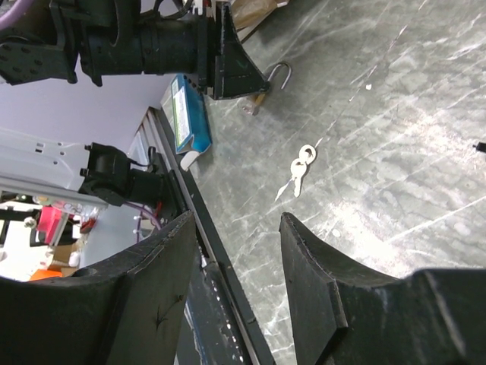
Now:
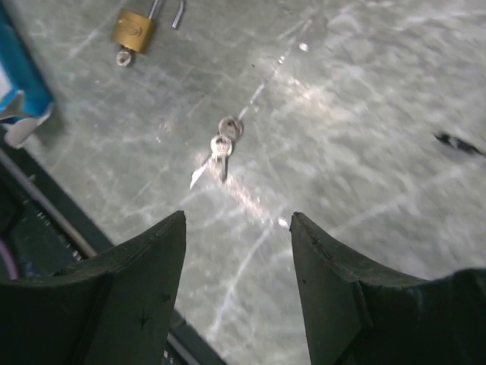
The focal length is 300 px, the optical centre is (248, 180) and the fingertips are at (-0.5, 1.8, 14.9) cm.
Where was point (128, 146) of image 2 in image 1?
[244, 170]
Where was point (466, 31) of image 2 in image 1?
out of view
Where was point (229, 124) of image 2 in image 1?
[306, 151]
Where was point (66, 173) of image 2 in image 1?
[207, 190]
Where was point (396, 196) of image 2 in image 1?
[443, 212]
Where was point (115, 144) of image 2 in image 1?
[236, 170]
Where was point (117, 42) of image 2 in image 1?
[250, 102]
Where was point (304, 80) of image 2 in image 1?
[366, 113]
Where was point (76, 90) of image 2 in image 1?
[224, 135]
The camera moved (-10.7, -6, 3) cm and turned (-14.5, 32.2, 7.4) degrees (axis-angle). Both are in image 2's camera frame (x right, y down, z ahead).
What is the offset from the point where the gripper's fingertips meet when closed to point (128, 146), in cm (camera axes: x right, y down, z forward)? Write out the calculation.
Same point in image 1: (244, 170)
Lens distortion: small
Corrected for the turn = (244, 170) rotated by (14.5, -32.2, -7.4) degrees = (40, 93)
Parallax in x = 40 - 128 = -88 px
Pixels from centre = 40 - 248 = -208 px
Depth = (focal length * move right - pixels from centre * move ahead) / parallax = (300 * (-10.7) - (-208) * 3) / (-88) = (-3210 - (-624)) / (-88) = -2586 / (-88) = 29.4 cm
Right of the camera = (x - centre x) * depth / focal length = (128 - 248) * 29.4 / 300 = -11.8 cm
Down from the camera = (y - centre y) * depth / focal length = (146 - 180) * 29.4 / 300 = -3.3 cm
Offset = (right, down, depth) - fingertips = (-11.8, -3.3, 29.4) - (-0.5, 1.8, 14.9) = (-11.3, -5.1, 14.5) cm
Would closing now pinch that exact spot? no
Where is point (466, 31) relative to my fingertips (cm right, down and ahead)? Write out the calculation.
Same point in image 1: out of view, so can't triangulate
Depth by eye ~ 20.4 cm
Right of the camera ~ 15.1 cm
Down from the camera ~ -10.3 cm
Offset = (right, down, depth) - fingertips = (15.1, -10.3, 20.4) - (-0.5, 1.8, 14.9) = (15.6, -12.1, 5.5) cm
Would closing now pinch that exact spot? no
